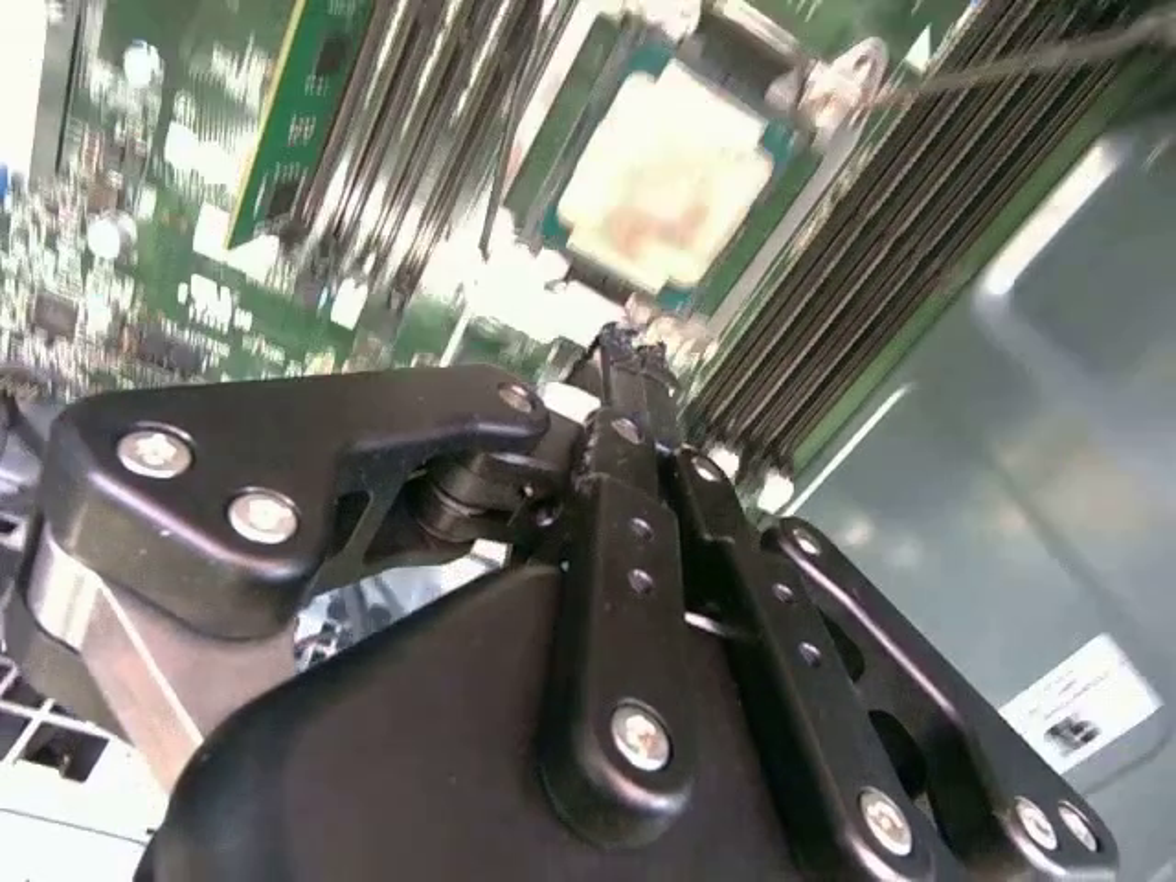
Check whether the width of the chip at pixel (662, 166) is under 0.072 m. Yes
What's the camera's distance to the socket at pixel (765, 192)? About 18.3 cm
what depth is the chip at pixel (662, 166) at About 17.7 cm
